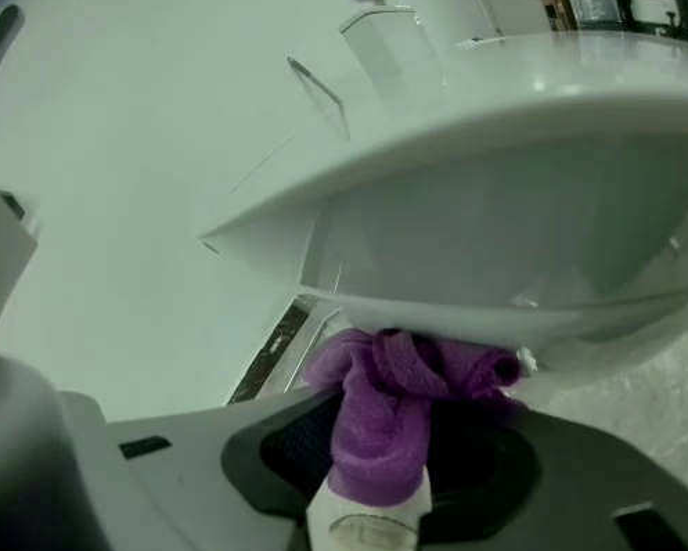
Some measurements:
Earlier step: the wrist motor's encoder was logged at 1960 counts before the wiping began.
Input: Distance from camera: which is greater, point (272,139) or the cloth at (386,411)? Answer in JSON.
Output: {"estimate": "point (272,139)"}
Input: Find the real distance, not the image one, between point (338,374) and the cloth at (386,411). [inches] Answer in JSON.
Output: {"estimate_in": 1.2}
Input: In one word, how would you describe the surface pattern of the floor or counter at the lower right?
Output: Marbled
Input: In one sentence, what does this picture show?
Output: A gripper is holding a crumpled purple cloth next to a shiny white basin-like fixture.
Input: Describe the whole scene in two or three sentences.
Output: A gripper at the bottom of the view holds a bunched purple cloth against a glossy white curved fixture, which looks like a sink or basin. A plain pale wall fills the left side, and a few items are partly visible at the top right. The whole image has a greenish tint.
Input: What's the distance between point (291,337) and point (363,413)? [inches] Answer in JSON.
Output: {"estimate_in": 31.9}
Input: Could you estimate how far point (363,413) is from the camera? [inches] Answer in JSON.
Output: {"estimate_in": 3.2}
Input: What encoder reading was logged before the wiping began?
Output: 1960 counts
